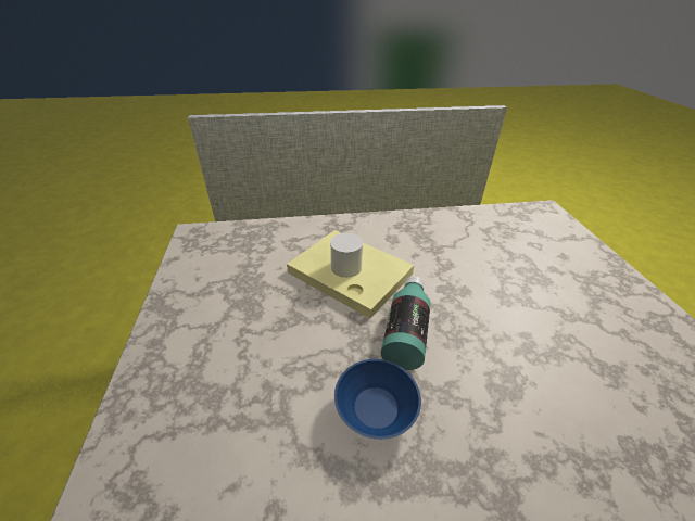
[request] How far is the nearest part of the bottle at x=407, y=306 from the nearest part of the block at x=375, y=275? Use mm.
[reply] approximately 14 millimeters
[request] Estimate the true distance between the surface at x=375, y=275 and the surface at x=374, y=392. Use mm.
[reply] approximately 202 millimeters
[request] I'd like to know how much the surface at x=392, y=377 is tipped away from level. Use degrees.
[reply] approximately 50°
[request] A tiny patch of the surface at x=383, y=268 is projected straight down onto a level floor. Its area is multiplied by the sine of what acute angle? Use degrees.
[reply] approximately 90°
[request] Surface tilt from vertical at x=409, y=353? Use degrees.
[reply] approximately 0°
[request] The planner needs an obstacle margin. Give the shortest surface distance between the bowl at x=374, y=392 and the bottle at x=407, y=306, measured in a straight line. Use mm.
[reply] approximately 15 millimeters
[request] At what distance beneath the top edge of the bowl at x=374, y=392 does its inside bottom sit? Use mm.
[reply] approximately 26 millimeters
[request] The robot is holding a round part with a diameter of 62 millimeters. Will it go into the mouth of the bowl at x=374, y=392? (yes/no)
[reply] yes
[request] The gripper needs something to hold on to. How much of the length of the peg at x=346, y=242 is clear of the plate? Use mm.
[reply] approximately 52 millimeters
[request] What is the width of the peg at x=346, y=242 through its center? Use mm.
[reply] approximately 52 millimeters
